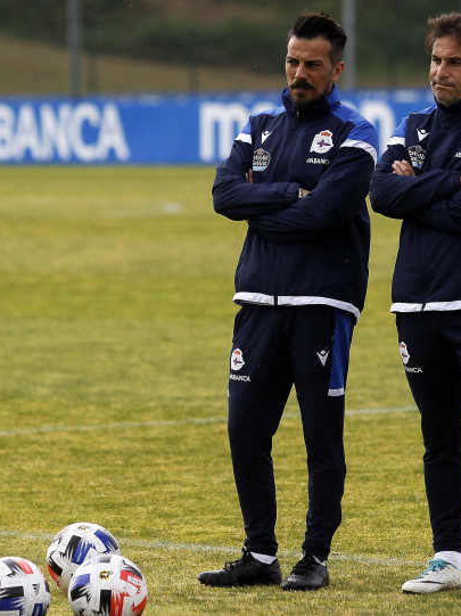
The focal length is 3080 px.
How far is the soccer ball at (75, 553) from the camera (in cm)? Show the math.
Endpoints: (50, 577), (112, 534)
Physical span: about 28.1 cm
Span in the image = sqrt((112 - 50)^2 + (577 - 534)^2) = 75 px
Distance from the camera = focal length * physical span / span in the image = 3080 * 28.1 / 75 = 1154.0 cm
